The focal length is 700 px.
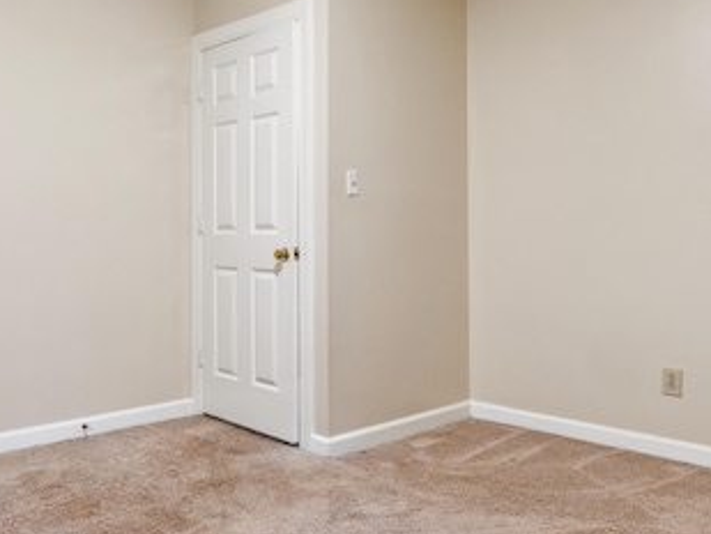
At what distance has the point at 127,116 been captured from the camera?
3.43 meters

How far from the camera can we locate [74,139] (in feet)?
10.5

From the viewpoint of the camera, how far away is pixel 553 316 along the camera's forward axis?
3.76 m

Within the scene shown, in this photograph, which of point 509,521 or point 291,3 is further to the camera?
point 291,3

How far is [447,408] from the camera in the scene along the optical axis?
152 inches

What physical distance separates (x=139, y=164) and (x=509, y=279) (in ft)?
6.75

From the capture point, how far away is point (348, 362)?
3.29 metres

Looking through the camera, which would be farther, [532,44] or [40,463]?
[532,44]

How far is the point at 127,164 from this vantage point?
11.3 ft

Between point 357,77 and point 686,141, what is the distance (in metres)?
1.46

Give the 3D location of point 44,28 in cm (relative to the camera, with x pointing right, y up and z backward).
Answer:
(-148, 114, -307)

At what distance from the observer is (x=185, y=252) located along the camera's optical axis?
12.2 feet

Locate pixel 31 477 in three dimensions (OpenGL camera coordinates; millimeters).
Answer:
(-1318, -855, -2687)

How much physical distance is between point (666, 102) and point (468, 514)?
2.03 m

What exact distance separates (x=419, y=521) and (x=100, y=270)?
1906mm

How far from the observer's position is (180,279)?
372cm

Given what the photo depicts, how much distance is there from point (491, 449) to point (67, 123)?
8.29 feet

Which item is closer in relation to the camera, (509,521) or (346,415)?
(509,521)

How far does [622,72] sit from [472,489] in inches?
80.1

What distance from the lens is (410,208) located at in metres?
3.63

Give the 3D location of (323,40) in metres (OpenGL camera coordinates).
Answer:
(-0.16, 1.03, -3.12)
